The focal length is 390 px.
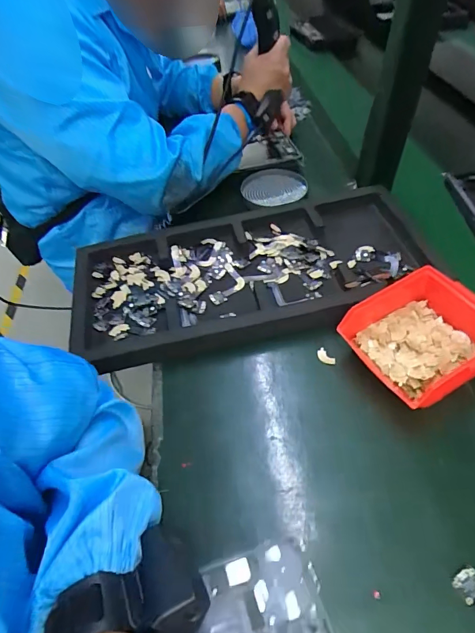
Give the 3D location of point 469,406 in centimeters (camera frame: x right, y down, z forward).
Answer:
(24.3, 9.4, 40.6)

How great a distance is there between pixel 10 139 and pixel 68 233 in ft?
0.605

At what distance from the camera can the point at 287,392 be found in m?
0.438

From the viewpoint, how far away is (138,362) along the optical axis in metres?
0.472

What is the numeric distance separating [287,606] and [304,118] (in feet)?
2.989

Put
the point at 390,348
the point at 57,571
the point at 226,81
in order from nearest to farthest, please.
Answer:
the point at 57,571, the point at 390,348, the point at 226,81

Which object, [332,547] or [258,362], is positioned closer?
[332,547]

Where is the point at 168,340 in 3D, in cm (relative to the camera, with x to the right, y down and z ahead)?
(-8.3, 2.9, 46.4)

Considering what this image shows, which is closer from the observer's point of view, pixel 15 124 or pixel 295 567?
pixel 295 567

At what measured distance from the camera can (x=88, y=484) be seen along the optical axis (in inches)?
11.05

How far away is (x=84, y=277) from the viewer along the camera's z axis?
57.5cm

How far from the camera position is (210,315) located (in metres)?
0.507

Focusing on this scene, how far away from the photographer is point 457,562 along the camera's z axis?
322mm

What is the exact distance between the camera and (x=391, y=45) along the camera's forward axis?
0.459 metres

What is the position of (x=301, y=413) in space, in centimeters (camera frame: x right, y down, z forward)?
(7.0, 10.4, 42.0)

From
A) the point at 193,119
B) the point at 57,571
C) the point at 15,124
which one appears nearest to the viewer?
the point at 57,571

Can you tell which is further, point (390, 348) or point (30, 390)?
point (390, 348)

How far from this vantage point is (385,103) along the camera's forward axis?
0.537m

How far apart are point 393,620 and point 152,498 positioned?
0.690ft

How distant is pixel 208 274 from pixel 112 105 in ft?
0.887

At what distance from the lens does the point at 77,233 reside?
72.6cm

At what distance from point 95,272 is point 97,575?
414 mm

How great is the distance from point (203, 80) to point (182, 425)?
774 mm
